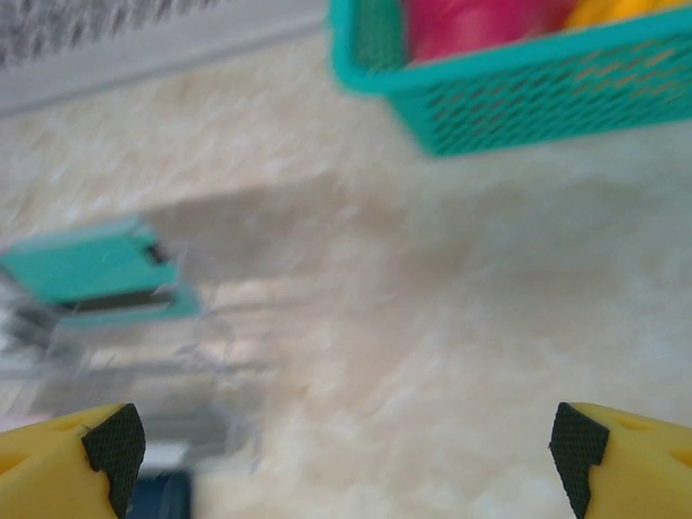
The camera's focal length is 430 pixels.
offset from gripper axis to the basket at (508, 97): 90 mm right; 54 mm up.
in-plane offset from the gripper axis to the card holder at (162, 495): 104 mm left; 150 mm down.
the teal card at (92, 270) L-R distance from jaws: 129 mm left.
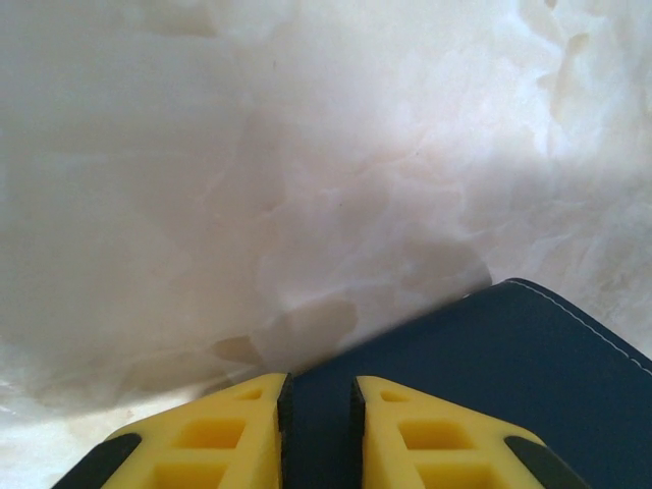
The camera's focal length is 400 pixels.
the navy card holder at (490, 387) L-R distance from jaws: 41 mm right.
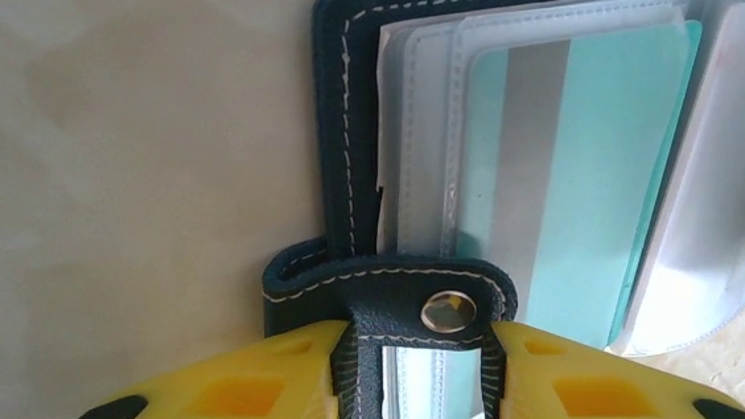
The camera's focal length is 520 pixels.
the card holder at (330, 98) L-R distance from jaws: 13 mm left.
